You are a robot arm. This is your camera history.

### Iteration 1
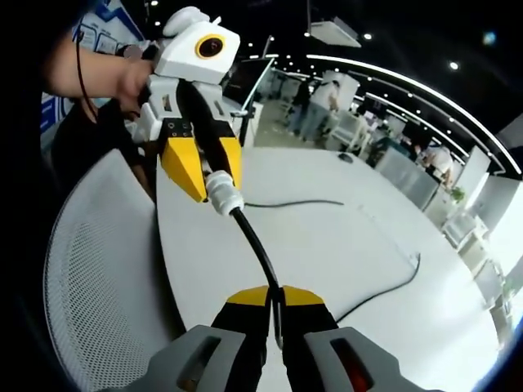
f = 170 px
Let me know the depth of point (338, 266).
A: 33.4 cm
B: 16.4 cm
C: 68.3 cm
A
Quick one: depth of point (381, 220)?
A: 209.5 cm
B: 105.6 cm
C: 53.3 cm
C
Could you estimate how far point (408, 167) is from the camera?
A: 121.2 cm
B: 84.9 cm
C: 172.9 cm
B
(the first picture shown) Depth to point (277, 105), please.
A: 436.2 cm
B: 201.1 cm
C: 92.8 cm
A
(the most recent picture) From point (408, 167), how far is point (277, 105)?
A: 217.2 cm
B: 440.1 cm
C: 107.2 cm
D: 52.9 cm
B

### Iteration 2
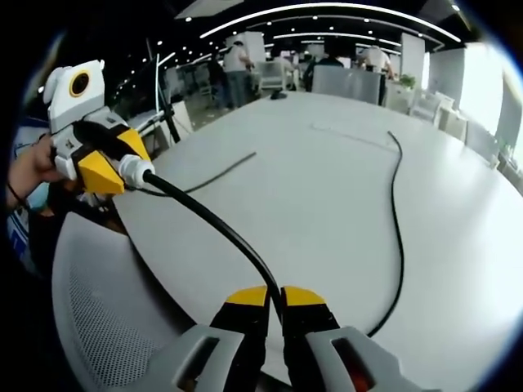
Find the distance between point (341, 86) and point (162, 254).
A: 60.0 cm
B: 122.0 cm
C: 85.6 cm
B
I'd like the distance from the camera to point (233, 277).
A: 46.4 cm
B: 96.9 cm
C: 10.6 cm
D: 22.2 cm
D
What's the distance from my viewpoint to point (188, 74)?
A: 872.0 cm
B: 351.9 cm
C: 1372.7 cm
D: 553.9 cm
B

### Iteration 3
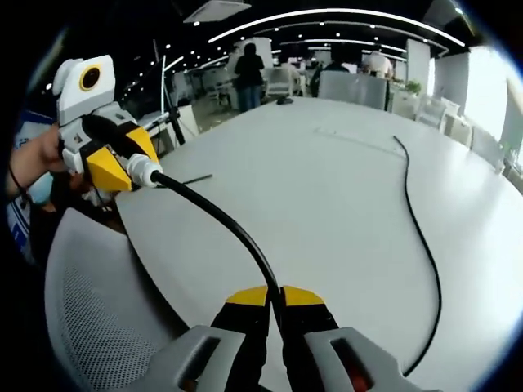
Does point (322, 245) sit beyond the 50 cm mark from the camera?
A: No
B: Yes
A
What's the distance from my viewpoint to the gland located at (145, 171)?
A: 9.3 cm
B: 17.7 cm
A
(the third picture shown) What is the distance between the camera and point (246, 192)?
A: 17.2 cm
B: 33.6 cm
B

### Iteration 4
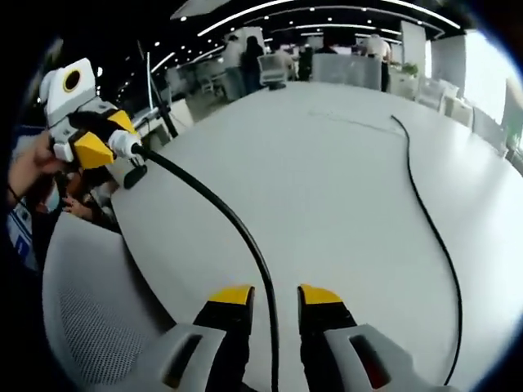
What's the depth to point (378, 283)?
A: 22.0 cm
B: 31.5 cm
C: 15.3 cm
C
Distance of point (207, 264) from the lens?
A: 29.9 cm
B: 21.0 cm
B
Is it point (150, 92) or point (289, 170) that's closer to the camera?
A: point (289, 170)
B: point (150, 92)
A
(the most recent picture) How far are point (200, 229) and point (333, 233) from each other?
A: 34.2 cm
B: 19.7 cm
B
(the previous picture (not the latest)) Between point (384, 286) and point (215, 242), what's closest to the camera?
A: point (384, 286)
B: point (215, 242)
A
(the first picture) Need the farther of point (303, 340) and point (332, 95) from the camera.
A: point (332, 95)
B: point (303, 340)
A
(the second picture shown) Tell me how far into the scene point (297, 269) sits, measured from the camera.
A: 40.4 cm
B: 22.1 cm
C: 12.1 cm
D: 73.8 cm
B
